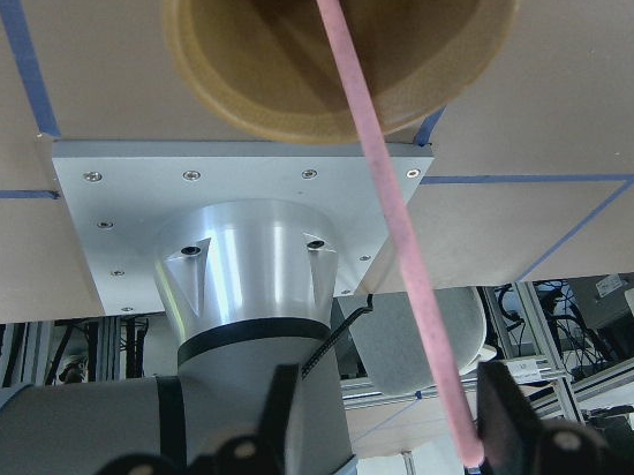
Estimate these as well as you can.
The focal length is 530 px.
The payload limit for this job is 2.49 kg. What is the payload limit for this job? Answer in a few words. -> 2.49 kg
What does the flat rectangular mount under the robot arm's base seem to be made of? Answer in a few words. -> Silver-grey metal
Looking at the wrist camera feed, what's the up/down separation between the chopstick at column 370, row 151 and the gripper's pointing line? -> 73mm up
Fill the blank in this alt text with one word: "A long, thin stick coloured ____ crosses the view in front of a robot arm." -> Pink
distance left right from fingers to the chopstick at column 370, row 151? -> 6mm left
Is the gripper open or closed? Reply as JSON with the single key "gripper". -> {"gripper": "open"}
